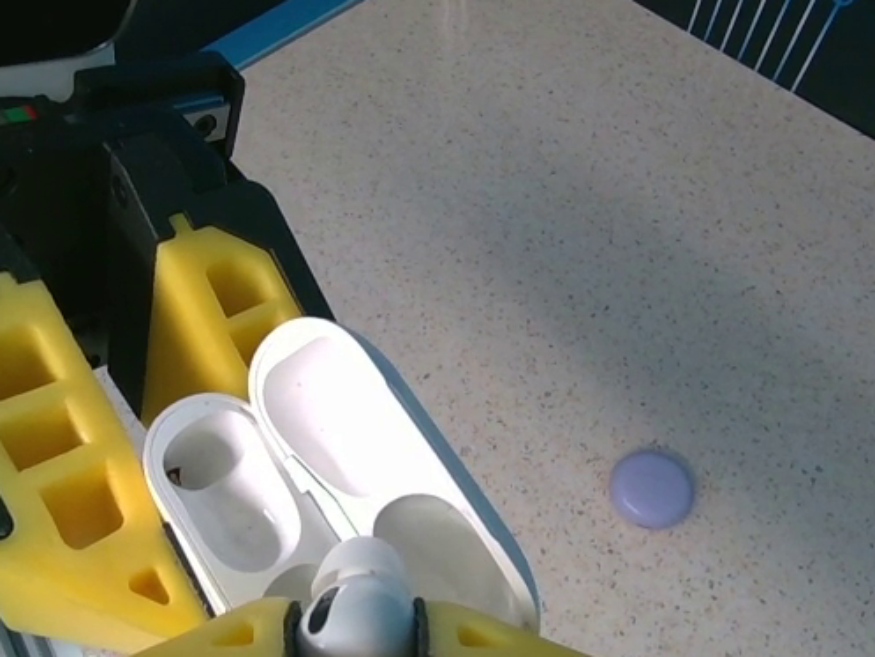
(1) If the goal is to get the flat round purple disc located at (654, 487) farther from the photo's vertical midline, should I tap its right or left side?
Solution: left
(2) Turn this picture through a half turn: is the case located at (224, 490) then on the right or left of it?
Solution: right
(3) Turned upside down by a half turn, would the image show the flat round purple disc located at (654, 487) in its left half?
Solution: yes
